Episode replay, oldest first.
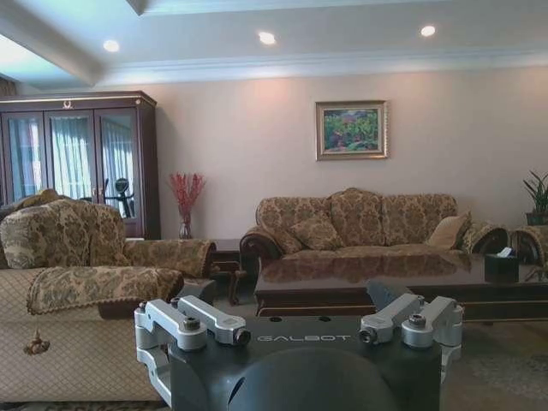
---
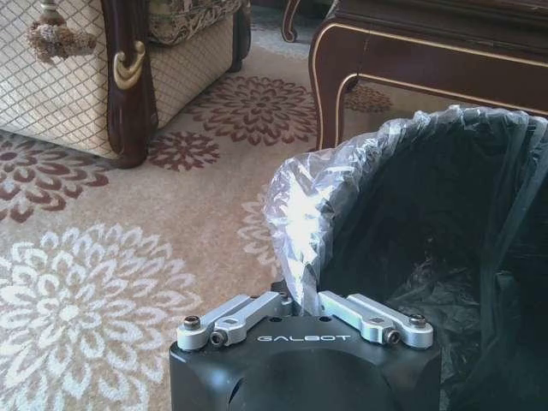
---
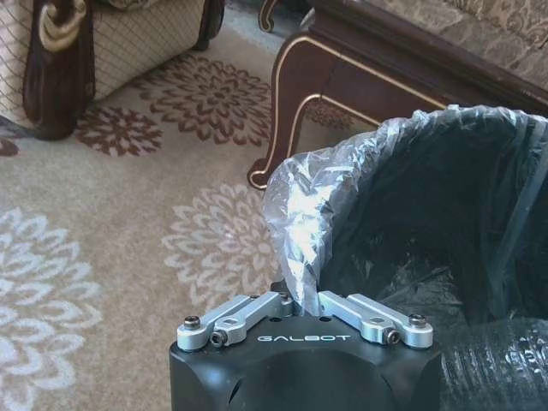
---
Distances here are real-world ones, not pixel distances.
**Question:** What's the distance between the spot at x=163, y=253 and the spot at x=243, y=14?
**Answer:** 1.75 m

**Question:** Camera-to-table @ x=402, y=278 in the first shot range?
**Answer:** 1.86 m

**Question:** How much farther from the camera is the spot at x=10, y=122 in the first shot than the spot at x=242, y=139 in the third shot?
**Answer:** 2.39 m

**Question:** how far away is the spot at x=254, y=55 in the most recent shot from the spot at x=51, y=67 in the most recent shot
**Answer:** 1.09 m

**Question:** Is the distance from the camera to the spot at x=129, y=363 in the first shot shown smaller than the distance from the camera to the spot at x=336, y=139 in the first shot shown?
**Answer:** Yes

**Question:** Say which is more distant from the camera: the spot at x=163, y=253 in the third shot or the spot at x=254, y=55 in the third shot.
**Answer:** The spot at x=254, y=55 in the third shot

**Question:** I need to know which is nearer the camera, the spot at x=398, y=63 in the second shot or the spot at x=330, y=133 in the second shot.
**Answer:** The spot at x=398, y=63 in the second shot

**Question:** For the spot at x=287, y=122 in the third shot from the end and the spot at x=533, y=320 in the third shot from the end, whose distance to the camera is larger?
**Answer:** The spot at x=287, y=122 in the third shot from the end

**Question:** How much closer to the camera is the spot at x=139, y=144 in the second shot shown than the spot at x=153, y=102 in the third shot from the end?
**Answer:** 2.79 m

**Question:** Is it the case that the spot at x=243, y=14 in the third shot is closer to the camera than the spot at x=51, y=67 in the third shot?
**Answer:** No

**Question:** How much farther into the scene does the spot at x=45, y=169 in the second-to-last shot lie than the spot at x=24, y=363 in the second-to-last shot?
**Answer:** 0.35 m

